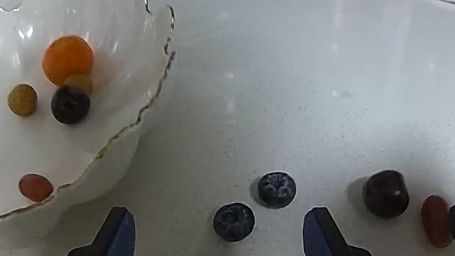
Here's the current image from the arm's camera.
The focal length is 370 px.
Q: Is the dark fruit seen at column 386, row 198 found to the left or right of the blueberry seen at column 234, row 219 in this wrist-cam image? Return JSON.
A: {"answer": "right"}
Q: Is the blueberry narrow enough for a parallel gripper with a 4.1 centimetres stroke? Return JSON.
A: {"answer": true}
